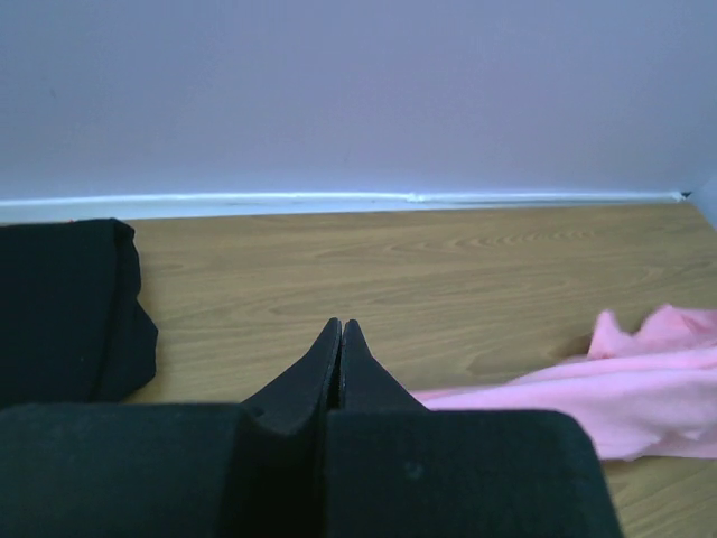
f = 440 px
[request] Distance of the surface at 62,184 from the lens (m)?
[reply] Roughly 0.490 m from the viewpoint.
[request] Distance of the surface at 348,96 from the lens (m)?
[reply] Roughly 0.484 m from the viewpoint.
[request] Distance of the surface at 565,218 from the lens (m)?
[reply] Roughly 0.664 m from the viewpoint.
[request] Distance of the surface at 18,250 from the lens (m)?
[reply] Roughly 0.375 m from the viewpoint.
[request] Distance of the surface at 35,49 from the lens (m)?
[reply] Roughly 0.377 m from the viewpoint.
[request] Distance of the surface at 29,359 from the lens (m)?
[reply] Roughly 0.325 m from the viewpoint.
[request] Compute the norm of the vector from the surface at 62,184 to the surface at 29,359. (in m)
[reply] That's roughly 0.251 m.
